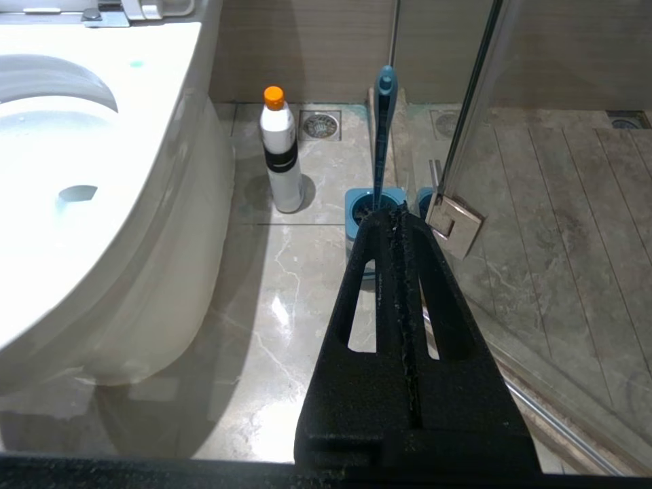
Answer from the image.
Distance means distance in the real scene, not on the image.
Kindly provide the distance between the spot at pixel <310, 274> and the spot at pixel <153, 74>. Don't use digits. Forty centimetres
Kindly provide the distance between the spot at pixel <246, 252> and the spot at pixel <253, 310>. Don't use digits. Eleven centimetres
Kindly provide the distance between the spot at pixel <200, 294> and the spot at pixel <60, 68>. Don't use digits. Thirty-six centimetres
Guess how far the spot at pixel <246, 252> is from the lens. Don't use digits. Eighty centimetres
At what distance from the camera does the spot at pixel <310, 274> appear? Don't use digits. Seventy-seven centimetres
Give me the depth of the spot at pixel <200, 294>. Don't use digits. Seventy-one centimetres
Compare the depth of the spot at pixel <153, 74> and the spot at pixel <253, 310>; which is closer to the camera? The spot at pixel <153, 74>
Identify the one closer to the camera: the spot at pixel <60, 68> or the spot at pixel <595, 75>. The spot at pixel <595, 75>
